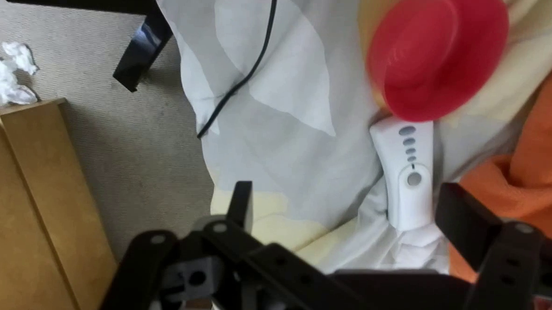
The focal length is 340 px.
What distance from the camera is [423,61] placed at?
1.102ft

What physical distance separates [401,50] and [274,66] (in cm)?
12.2

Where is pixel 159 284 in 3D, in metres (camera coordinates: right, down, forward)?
(-0.030, 0.034, 0.090)

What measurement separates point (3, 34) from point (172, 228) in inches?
33.92

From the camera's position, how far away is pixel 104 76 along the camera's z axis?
1.148 meters

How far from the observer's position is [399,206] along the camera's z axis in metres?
0.373

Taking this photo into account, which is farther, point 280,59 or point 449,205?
point 280,59

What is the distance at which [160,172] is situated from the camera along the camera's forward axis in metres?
1.245

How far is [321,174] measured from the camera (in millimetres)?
383

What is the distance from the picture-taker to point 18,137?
995 mm

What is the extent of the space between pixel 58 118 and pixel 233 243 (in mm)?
1283

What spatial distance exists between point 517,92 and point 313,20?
20.3cm

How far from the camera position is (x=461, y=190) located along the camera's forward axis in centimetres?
14.4

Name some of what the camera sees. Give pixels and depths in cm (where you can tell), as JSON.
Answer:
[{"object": "bowl", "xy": [438, 54], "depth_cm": 33.4}, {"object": "black cable", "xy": [251, 72]}, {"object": "white remote", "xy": [410, 175], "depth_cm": 35.5}]

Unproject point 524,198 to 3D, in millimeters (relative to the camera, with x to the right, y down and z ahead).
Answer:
(224, 40, 307)

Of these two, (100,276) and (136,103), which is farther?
(100,276)

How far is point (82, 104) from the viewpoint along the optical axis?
3.917 ft

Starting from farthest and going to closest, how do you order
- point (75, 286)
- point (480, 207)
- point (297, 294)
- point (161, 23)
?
point (75, 286)
point (161, 23)
point (480, 207)
point (297, 294)
